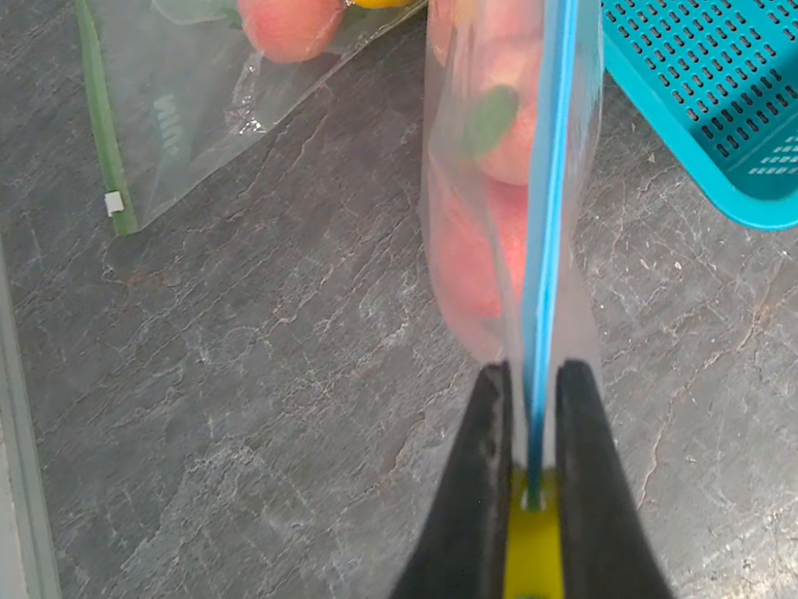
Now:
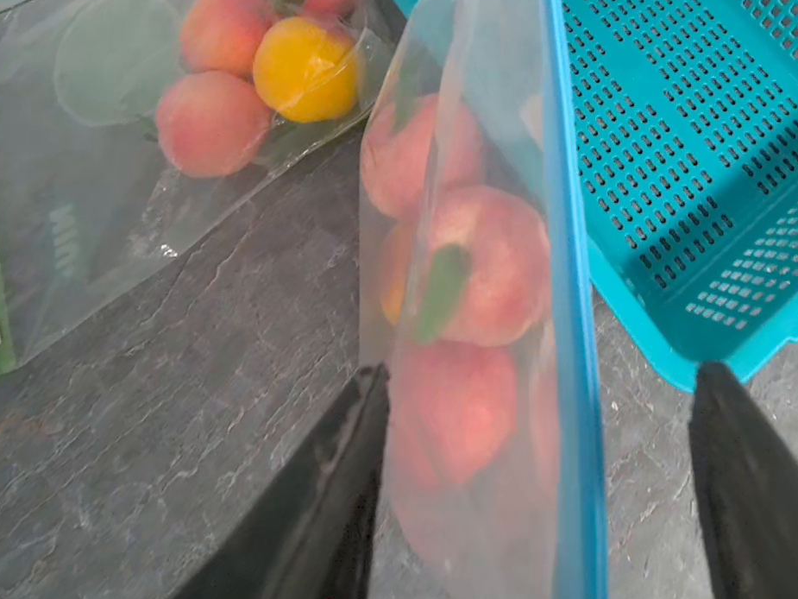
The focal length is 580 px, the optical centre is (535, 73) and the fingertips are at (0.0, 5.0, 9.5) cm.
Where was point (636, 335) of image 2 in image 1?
[696, 182]
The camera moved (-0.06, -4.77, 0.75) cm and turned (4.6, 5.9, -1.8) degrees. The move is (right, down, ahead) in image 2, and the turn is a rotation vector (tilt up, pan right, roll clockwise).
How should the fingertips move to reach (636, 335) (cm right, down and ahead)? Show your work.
Match in image 1: (696, 182)
Lens distortion: small, but non-square pixels can throw off triangulation
Depth by eye ≈ 28.8 cm
Right of the camera ≈ 5.0 cm
Down from the camera ≈ 12.2 cm
Offset = (right, down, depth) - fingertips = (5.0, 12.2, 28.8) - (0.0, 5.0, 9.5) = (5.0, 7.2, 19.3) cm
Would closing now pinch that exact spot? no
